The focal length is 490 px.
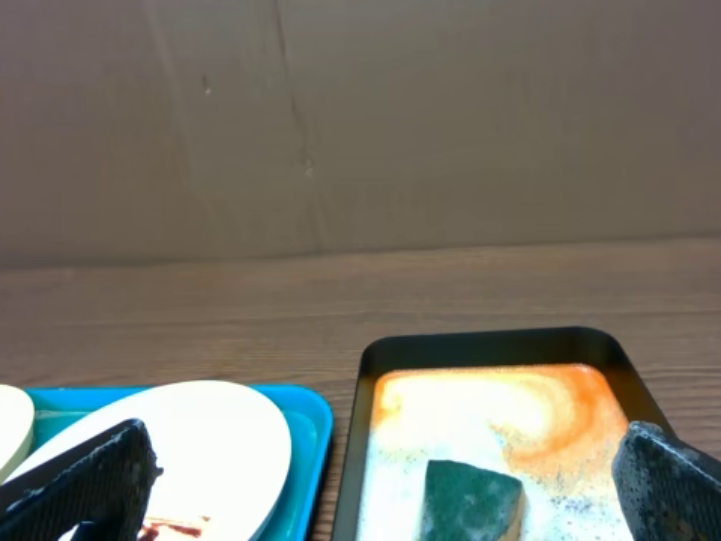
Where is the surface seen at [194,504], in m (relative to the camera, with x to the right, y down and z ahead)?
(-0.103, 0.146, 0.308)

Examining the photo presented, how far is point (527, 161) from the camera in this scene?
1.815 feet

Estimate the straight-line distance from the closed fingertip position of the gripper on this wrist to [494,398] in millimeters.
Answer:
277

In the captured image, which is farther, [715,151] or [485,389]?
[715,151]

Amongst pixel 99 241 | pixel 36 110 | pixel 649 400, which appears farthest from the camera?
pixel 99 241

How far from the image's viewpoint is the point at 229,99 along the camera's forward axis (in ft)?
1.886

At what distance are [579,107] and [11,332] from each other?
0.683 meters

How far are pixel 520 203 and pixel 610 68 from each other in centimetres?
17.0

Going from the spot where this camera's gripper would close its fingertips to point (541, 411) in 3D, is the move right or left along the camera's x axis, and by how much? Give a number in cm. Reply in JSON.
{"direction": "right", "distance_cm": 12.2}

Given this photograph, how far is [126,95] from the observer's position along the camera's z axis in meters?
0.592

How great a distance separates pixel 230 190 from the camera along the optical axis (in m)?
0.629

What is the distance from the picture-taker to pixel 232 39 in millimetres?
543

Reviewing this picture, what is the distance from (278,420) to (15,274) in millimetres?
605

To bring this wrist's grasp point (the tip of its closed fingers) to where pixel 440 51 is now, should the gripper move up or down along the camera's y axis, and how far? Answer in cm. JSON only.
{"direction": "up", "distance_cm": 26.8}

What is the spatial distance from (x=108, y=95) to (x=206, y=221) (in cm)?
18.6

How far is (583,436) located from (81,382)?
42.9 cm

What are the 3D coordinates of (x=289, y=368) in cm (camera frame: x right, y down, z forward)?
(-6.2, 8.7, 43.5)

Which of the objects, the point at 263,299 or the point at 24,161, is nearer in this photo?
the point at 263,299

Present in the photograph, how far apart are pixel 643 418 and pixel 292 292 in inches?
14.96

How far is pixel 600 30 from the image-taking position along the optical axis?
1.581ft

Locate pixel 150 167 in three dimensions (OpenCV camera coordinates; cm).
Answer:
(-26.6, -13.1, 63.1)

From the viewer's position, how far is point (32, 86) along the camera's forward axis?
60.5cm

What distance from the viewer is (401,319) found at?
0.483 m

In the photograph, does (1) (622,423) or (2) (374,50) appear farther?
(2) (374,50)

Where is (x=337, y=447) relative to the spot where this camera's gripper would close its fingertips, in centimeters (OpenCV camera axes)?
(-2.0, 8.8, 24.5)

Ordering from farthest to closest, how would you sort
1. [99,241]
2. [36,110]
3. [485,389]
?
[99,241]
[36,110]
[485,389]

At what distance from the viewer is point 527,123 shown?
53.4 cm
